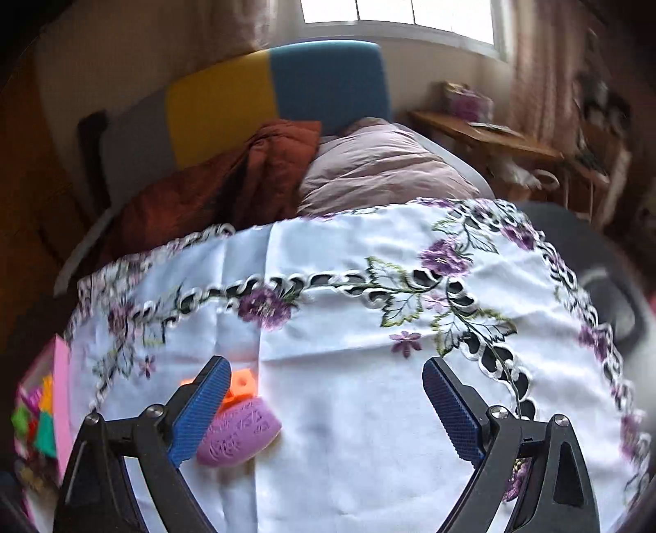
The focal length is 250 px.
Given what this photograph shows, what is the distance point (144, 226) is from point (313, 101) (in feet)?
2.019

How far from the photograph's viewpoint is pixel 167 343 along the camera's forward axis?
0.230 meters

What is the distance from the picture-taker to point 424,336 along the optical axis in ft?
0.691

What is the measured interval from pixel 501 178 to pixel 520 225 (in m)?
0.580

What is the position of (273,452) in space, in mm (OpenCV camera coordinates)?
(-40, 124, 158)

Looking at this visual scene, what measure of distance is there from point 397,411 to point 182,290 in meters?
0.276

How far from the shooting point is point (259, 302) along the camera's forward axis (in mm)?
258

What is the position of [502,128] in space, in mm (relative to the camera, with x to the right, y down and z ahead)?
(668, -601, 639)

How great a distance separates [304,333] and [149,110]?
3.120 feet

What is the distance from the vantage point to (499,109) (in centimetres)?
82.1

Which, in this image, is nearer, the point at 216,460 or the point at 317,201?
the point at 216,460

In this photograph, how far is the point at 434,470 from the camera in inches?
5.27

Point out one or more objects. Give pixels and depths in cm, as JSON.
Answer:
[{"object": "flowered cloth", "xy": [349, 393], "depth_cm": 18.7}, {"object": "wooden side table", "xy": [492, 139], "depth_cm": 56.7}, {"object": "pillow", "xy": [381, 172], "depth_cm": 44.2}]

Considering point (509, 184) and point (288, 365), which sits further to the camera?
point (509, 184)

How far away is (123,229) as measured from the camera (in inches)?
21.09

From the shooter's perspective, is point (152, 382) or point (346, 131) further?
point (346, 131)

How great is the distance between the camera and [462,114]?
2.604ft

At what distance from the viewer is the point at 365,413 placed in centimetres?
17.5
